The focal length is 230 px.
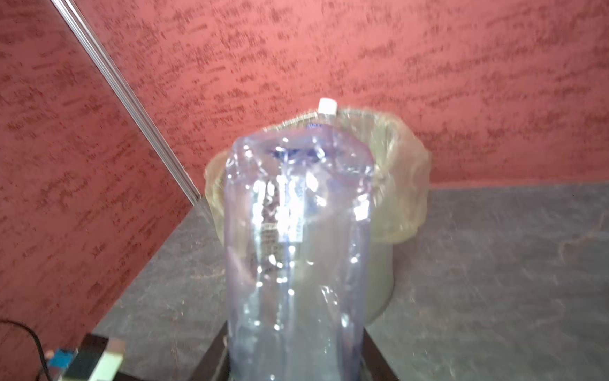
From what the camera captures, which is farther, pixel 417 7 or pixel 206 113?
pixel 206 113

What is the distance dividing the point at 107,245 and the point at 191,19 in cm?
62.6

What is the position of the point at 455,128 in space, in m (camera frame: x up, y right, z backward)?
(0.124, 0.319, -0.522)

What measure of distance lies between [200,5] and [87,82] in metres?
0.415

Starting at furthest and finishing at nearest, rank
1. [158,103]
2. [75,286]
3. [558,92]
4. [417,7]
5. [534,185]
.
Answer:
[158,103] > [75,286] > [534,185] > [558,92] > [417,7]

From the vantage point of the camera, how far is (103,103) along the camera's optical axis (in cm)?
65.3

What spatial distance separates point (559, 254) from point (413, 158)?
0.365 meters

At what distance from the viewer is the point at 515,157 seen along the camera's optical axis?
53.0cm

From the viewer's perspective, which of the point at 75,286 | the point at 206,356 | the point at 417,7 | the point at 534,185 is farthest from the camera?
the point at 75,286

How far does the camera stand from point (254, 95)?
0.598 metres

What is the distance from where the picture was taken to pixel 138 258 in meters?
0.741

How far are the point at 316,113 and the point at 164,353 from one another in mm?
542

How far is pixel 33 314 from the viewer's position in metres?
0.510

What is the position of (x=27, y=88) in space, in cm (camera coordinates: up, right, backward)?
(22.4, -65.6, -50.6)

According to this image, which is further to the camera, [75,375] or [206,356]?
[75,375]

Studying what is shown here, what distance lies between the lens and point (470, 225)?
1.641ft

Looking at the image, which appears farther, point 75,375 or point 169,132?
point 169,132

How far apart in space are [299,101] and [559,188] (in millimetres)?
565

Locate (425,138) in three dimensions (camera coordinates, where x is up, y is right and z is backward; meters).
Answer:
(0.110, 0.272, -0.553)

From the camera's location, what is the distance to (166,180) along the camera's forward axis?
841 mm

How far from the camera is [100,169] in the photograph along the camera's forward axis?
0.645m

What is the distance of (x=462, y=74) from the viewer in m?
0.459

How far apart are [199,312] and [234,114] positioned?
48.0 centimetres
